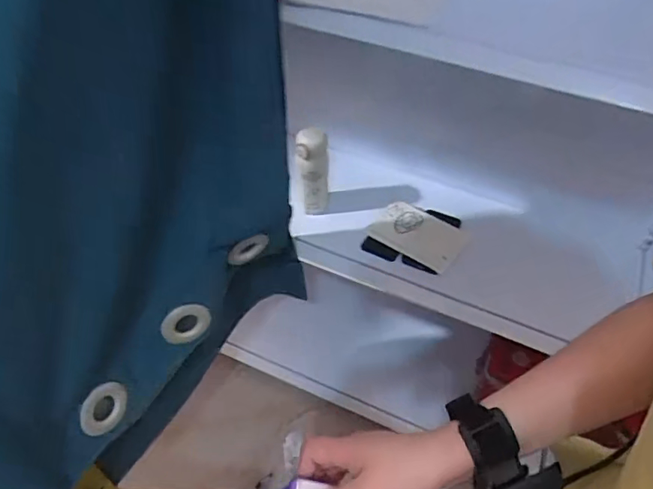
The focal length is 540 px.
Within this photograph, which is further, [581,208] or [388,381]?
[388,381]

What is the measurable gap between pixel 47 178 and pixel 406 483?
21.88 inches

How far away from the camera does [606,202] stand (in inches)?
40.60

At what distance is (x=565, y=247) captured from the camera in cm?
107.4

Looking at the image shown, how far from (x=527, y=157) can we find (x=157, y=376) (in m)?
0.782

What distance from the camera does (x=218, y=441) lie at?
4.343ft

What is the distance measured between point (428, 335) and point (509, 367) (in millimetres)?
363

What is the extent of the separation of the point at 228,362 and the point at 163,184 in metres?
0.764

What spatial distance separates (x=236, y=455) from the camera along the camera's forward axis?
1303 mm

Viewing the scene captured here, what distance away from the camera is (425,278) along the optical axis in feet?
3.365

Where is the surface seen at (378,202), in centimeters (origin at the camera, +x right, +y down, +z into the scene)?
(11.2, -9.1, 114.5)

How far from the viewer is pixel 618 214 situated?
3.395 feet

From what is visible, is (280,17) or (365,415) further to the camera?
(365,415)

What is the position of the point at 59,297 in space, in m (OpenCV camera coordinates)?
(-0.361, 0.072, 0.724)

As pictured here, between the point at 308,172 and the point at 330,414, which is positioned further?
the point at 330,414

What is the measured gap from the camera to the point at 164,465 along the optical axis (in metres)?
1.243

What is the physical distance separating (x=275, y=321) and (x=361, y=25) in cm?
85.9

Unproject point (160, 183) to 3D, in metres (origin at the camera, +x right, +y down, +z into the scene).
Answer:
(-0.246, -0.091, 0.794)

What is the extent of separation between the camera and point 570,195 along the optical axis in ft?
3.444

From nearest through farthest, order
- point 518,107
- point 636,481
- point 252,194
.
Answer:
point 636,481, point 252,194, point 518,107

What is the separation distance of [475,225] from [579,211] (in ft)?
0.655

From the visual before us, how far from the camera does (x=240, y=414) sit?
1388 millimetres

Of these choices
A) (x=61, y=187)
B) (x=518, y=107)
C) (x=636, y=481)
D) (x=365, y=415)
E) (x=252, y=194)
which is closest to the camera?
(x=636, y=481)
